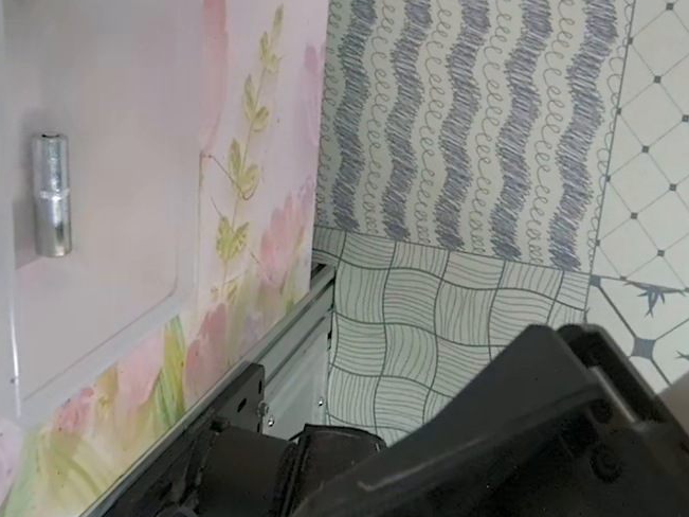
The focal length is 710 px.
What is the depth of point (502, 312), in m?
0.733
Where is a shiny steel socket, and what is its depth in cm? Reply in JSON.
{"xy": [49, 146], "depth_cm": 29.3}
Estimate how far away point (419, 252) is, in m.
0.752
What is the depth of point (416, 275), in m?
0.759
